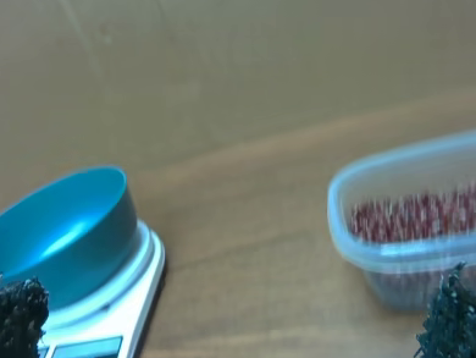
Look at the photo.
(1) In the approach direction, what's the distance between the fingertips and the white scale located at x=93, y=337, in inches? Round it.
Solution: 7 in
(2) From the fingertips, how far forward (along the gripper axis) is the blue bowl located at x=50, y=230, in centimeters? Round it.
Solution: 30 cm
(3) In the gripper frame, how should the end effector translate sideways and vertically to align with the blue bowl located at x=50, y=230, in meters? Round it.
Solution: 0.22 m left; 0.19 m down
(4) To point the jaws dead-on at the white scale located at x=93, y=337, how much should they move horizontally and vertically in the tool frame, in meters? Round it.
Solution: 0.13 m left; 0.21 m down
